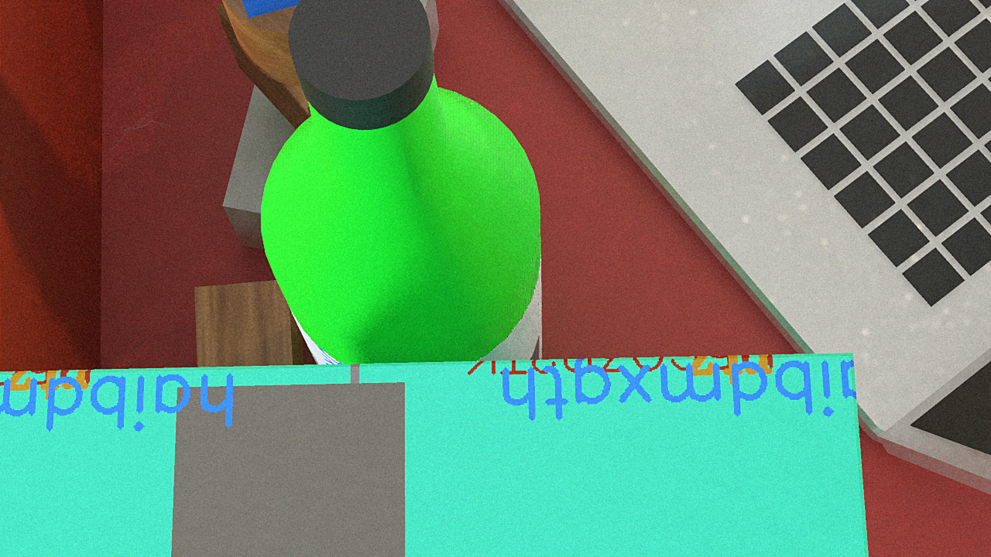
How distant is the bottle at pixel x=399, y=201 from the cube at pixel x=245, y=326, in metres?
roughly 0.218 metres
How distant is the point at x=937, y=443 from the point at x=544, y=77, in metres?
roughly 0.207 metres
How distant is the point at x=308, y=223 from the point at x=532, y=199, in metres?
roughly 0.064 metres
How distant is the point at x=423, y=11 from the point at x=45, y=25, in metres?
roughly 0.278 metres
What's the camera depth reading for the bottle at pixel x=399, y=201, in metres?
roughly 0.443 metres
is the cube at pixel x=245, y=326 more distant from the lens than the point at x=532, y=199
yes
